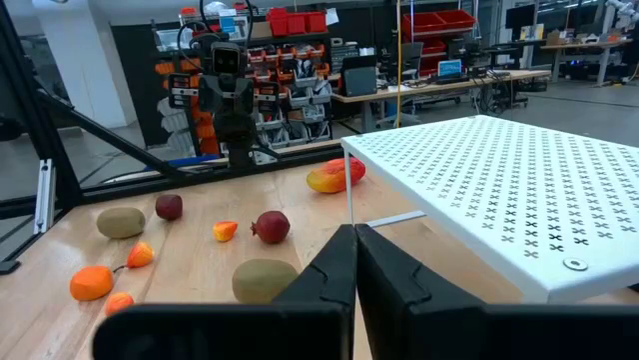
Q: Measure the width of the red fruit at pixel (x=272, y=226) from the image. (Unit: cm) Use a full sentence.
A: The width of the red fruit at pixel (x=272, y=226) is 4.6 centimeters.
